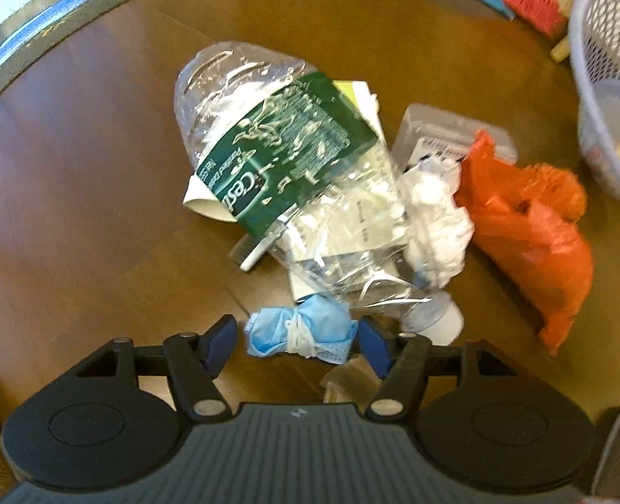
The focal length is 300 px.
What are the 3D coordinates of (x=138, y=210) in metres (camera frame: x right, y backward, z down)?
(-0.148, -0.232, -0.037)

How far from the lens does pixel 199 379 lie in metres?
0.074

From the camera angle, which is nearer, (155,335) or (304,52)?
(155,335)

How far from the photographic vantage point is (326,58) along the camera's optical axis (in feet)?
1.031

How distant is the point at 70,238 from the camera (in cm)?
21.8

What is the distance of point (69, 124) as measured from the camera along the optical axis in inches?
10.28

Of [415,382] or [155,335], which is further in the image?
[155,335]

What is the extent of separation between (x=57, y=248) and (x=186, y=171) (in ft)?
0.486

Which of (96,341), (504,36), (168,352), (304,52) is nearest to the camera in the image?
(168,352)

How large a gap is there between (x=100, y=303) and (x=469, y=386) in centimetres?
25.4

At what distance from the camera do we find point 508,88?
347mm

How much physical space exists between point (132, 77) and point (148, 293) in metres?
0.284

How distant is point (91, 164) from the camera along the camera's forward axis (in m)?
0.244

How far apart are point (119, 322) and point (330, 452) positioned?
0.216 metres

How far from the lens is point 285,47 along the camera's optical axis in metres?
0.318

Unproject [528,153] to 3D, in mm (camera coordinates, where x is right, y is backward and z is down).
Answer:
(274, -296, -127)

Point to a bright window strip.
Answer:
(26,26)

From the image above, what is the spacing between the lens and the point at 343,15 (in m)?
0.363
